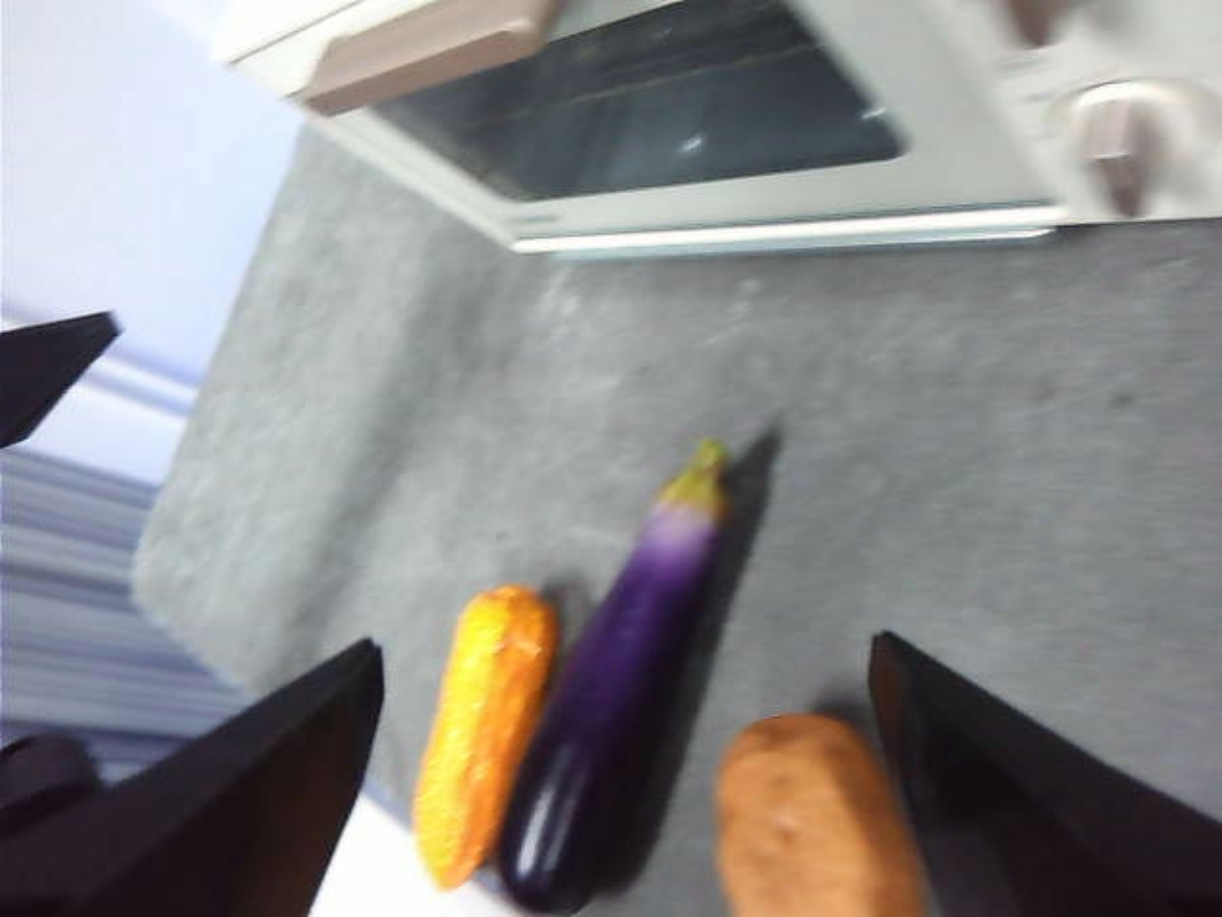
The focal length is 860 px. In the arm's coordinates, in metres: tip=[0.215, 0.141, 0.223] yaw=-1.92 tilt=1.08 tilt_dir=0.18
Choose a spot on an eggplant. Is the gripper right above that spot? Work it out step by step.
Eggplant: pixel (615, 717)
Going straight down, the gripper lands at: (1093, 800)
Offset right in the picture ≈ -0.153 m
Offset up in the picture ≈ 0.037 m
Picture right, in the arm's axes = (cos(yaw), sin(yaw)) = (cos(-1.92), sin(-1.92)) = (-0.342, -0.940)
Picture up, in the arm's axes = (-sin(yaw), cos(yaw)) = (0.940, -0.342)
Move = offset right · picture right + offset up · picture up = -0.153 · (-0.342, -0.940) + 0.037 · (0.940, -0.342) = (0.087, 0.131) m
Goal = tip + move = (0.215, 0.141) + (0.087, 0.131) = (0.302, 0.272) m
Length of the move = √(0.087² + 0.131²) = 0.157 m
Lined up (within 0.02 m)? 0.157 ≥ 0.02, so no
